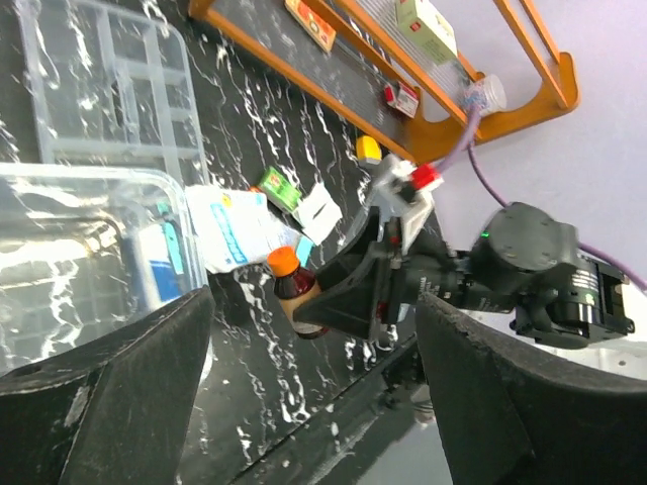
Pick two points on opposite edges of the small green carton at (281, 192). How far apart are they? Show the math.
True size: about 5.9 cm
Endpoints: (264, 175), (295, 207)
Size in the image = sqrt((295 - 264)^2 + (207 - 175)^2) = 45 px
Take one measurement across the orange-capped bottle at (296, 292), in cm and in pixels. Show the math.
True size: about 4.2 cm
Endpoints: (279, 301), (317, 282)
Size in the image = sqrt((317 - 279)^2 + (301 - 282)^2) = 42 px
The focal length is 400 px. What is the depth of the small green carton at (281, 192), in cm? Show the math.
Depth = focal length * true size / size in the image = 400 * 5.9 / 45 = 52.4 cm
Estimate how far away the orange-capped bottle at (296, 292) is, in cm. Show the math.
Depth = focal length * true size / size in the image = 400 * 4.2 / 42 = 40.0 cm
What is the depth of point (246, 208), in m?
0.460
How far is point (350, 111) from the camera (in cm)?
66.0
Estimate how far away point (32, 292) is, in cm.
32.5
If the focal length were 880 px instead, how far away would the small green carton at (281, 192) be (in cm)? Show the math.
Depth = focal length * true size / size in the image = 880 * 5.9 / 45 = 115.4 cm
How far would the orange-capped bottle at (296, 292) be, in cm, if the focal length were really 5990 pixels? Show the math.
Depth = focal length * true size / size in the image = 5990 * 4.2 / 42 = 599.0 cm
